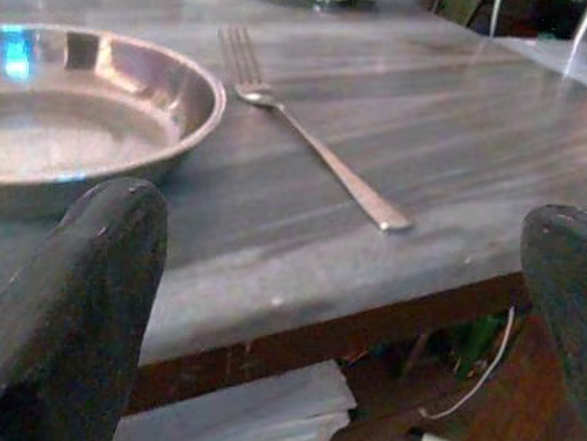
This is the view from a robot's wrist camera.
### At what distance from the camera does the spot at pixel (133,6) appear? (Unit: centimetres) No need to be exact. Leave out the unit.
46

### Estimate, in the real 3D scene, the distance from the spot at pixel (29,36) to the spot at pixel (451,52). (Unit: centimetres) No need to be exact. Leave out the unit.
37

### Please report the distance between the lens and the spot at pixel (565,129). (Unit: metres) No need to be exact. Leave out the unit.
0.38

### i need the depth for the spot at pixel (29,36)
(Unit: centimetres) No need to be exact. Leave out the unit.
27

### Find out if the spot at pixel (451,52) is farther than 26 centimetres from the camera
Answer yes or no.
Yes

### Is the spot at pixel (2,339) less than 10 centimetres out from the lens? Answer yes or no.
Yes

